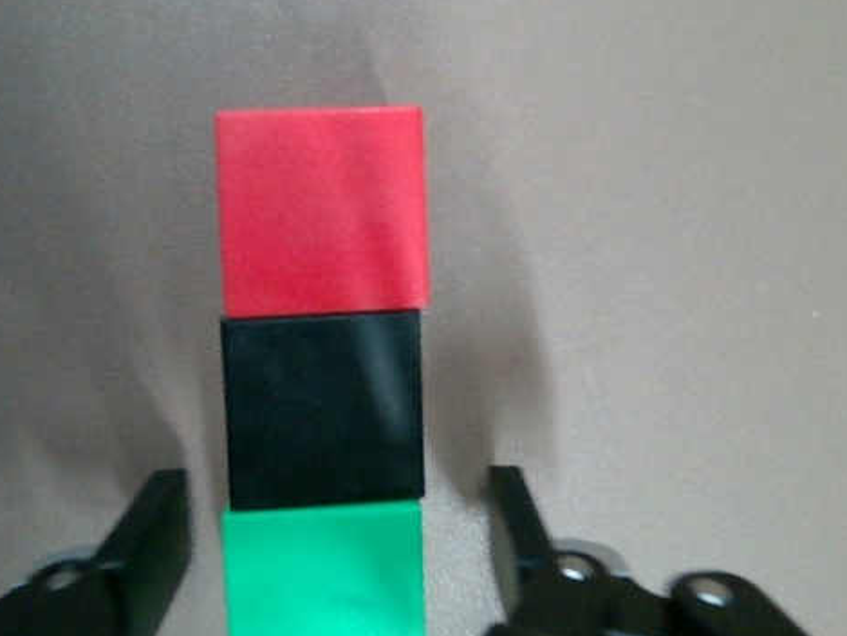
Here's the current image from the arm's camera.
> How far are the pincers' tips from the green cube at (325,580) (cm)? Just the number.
4.5
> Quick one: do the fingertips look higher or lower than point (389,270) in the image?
lower
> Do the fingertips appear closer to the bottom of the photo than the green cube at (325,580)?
no
